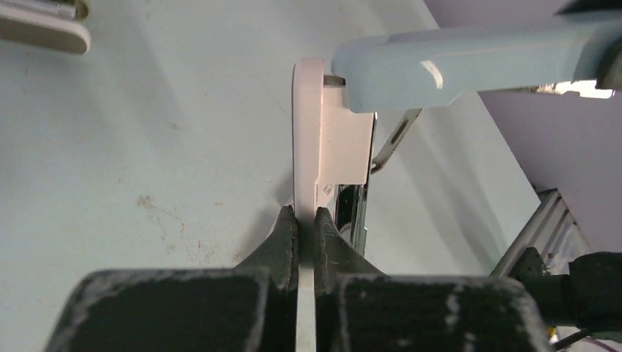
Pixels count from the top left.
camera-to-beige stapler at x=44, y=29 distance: 22.3 cm
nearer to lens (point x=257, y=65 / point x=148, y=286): Point x=148, y=286
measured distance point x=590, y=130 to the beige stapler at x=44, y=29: 77.4 cm
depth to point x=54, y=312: 3.2 cm
